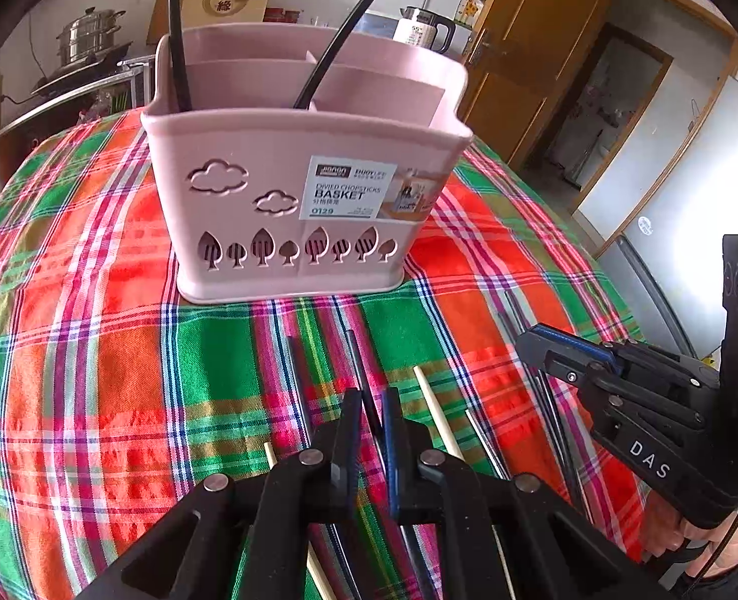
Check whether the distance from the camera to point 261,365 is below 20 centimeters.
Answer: Yes
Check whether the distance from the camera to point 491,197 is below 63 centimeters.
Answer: Yes
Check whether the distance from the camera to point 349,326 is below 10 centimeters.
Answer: No
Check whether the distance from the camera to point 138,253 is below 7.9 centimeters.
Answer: No
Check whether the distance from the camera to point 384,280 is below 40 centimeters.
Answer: Yes
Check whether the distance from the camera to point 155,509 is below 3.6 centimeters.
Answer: No
